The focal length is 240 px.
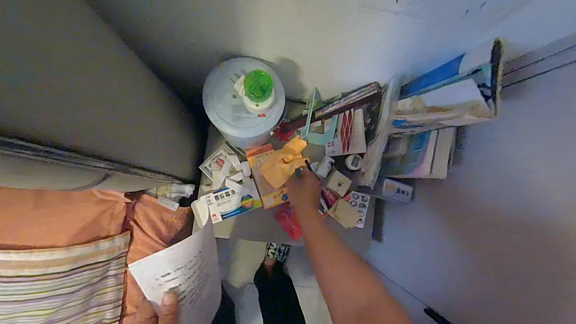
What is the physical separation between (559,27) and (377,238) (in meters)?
0.549

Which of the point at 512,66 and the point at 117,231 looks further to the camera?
the point at 117,231

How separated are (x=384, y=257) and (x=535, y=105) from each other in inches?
18.39

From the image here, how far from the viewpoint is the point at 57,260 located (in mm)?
430

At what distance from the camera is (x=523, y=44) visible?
0.373 m

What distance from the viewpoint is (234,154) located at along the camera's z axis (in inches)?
24.96

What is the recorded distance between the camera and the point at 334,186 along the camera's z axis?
0.627 metres

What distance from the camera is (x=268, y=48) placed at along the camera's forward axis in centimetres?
57.8

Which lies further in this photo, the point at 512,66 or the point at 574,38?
the point at 512,66

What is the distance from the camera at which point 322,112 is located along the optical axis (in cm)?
59.7

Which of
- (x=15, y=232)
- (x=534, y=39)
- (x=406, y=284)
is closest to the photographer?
(x=534, y=39)

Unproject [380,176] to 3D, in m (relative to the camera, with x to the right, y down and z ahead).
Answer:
(0.216, 0.034, 0.570)

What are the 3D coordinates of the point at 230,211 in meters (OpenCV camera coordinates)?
(-0.145, 0.127, 0.620)

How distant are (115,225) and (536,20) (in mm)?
796

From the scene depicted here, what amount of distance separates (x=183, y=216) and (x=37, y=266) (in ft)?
0.815

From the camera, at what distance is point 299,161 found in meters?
0.665

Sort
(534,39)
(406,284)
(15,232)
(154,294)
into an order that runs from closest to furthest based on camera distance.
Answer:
(154,294) < (534,39) < (15,232) < (406,284)

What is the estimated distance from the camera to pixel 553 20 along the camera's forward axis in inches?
13.37

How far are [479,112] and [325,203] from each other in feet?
1.329

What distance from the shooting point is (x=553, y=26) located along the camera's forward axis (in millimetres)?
340

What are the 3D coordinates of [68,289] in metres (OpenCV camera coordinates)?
(-0.405, 0.236, 0.452)

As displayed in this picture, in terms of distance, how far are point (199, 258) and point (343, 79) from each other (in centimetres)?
50.1

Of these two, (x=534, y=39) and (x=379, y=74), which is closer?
(x=534, y=39)
